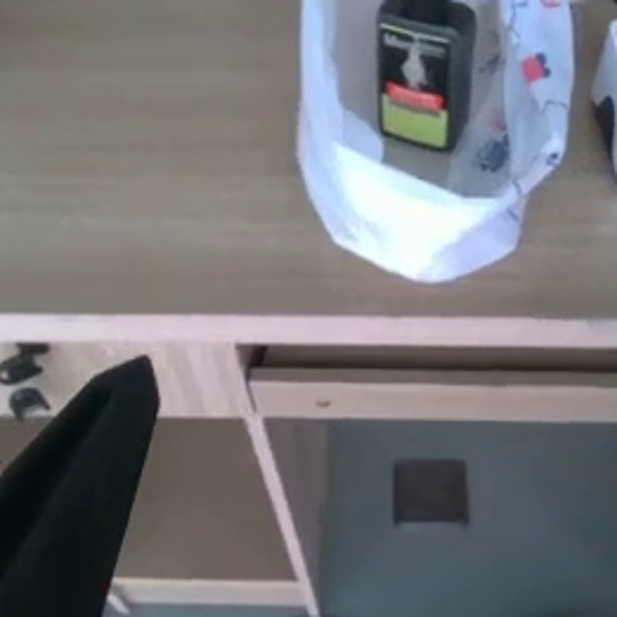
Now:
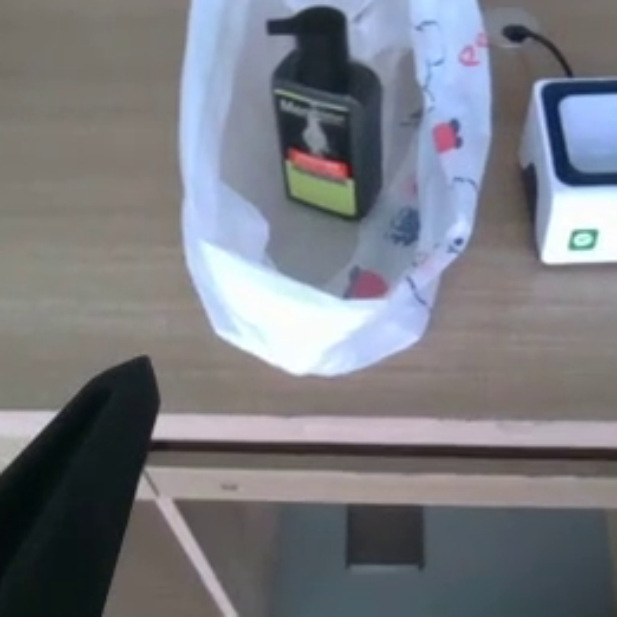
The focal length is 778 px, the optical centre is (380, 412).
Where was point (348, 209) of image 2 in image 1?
[439, 141]
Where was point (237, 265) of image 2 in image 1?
[363, 165]
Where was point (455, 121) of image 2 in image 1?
[541, 55]
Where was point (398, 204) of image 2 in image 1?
[483, 138]
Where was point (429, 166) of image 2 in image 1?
[517, 97]
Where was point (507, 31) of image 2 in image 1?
out of view
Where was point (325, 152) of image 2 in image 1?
[422, 84]
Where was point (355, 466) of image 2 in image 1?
[444, 379]
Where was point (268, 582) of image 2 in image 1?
[320, 534]
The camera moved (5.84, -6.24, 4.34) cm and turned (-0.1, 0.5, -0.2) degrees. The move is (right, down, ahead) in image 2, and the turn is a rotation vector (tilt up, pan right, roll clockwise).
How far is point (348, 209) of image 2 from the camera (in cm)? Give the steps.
Match in image 1: (439, 141)
Lens distortion: small
With the camera's turn undone = (439, 141) rotated by (0.1, -0.5, 0.2) degrees = (433, 140)
Disparity in x = 433 − 348 = 85 px
Pixels from centre = 433 − 380 = 53 px
Depth = (focal length × move right − pixels from centre × move ahead) / disparity = (778 × 5.84 − 53 × 4.34) / 85 = (4543.52 − 230.02) / 85 = 4313.5 / 85 = 50.7 cm
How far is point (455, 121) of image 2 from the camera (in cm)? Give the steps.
Match in image 1: (541, 55)
Lens distortion: small
With the camera's turn undone = (541, 55) rotated by (0.1, -0.5, 0.2) degrees = (535, 55)
Disparity in x = 535 − 455 = 80 px
Pixels from centre = 535 − 380 = 155 px
Depth = (focal length × move right − pixels from centre × move ahead) / disparity = (778 × 5.84 − 155 × 4.34) / 80 = (4543.52 − 672.7) / 80 = 3870.82 / 80 = 48.4 cm
